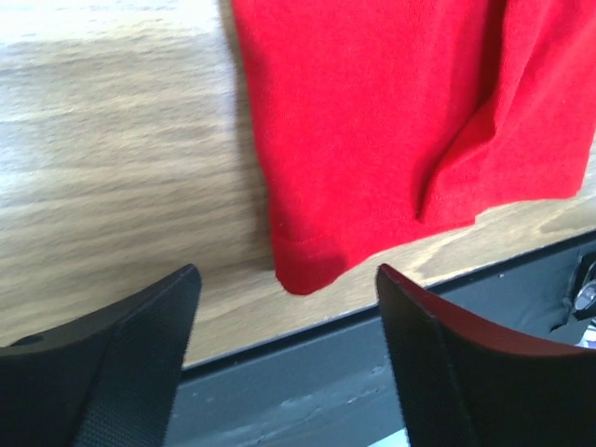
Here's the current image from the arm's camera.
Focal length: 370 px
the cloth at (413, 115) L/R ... right
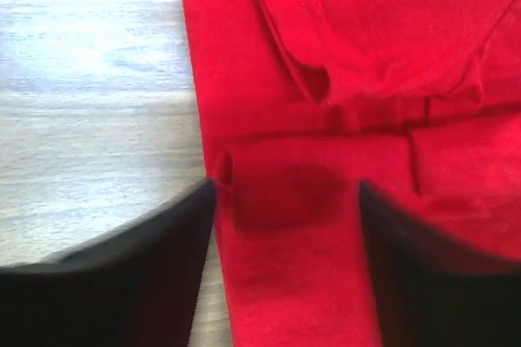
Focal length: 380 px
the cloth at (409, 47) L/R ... right
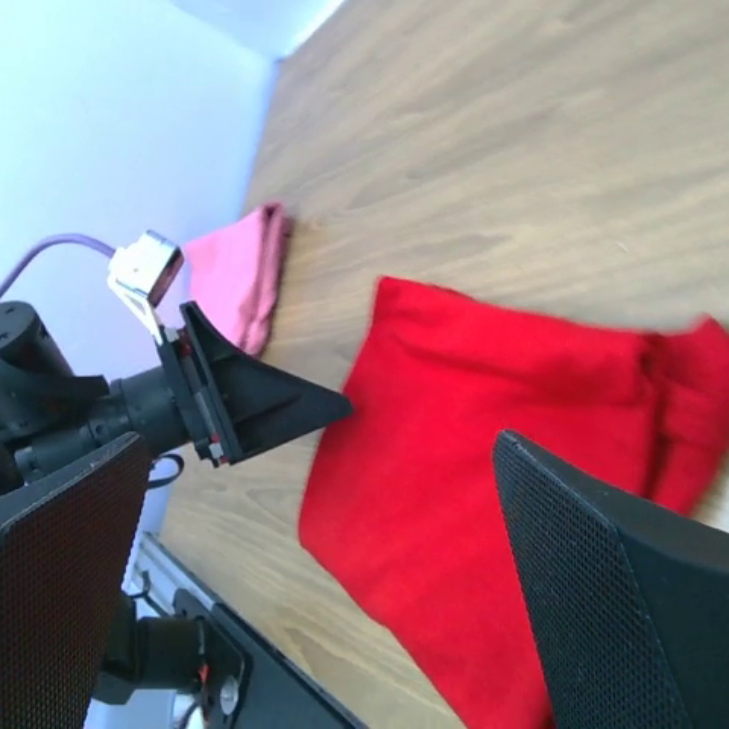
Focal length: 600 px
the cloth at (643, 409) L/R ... right
